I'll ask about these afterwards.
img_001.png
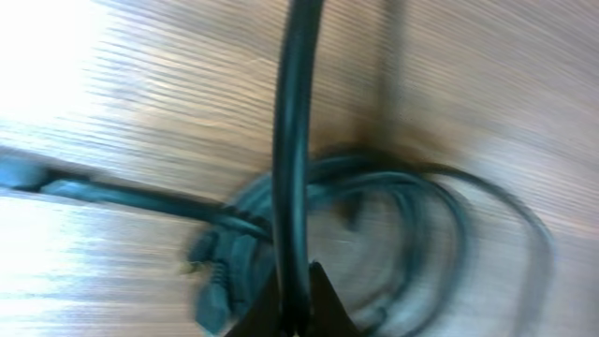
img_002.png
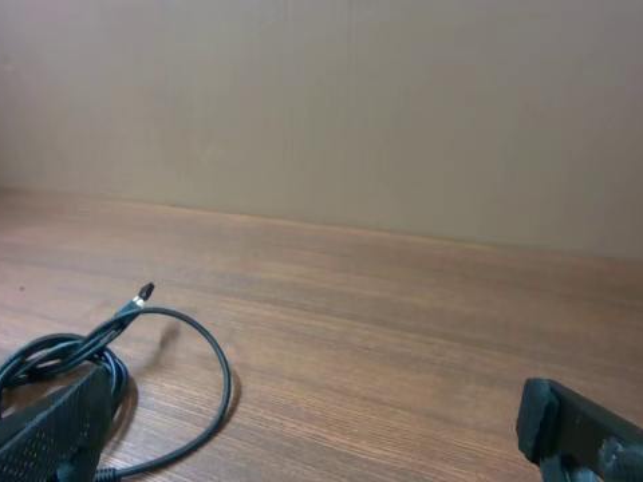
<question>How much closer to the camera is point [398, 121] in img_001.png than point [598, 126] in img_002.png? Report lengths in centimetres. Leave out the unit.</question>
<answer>34.6</answer>
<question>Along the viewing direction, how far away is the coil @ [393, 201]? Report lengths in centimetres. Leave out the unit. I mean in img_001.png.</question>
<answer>17.2</answer>
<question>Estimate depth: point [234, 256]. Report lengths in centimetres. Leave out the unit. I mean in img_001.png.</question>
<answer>15.1</answer>
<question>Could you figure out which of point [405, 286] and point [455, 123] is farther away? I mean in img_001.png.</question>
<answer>point [405, 286]</answer>
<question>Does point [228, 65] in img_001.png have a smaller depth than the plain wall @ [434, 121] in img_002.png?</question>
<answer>yes</answer>
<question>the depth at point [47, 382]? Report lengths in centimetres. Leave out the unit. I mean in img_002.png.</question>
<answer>36.8</answer>
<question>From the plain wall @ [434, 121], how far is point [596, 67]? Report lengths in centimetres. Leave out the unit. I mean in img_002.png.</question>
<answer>18.5</answer>
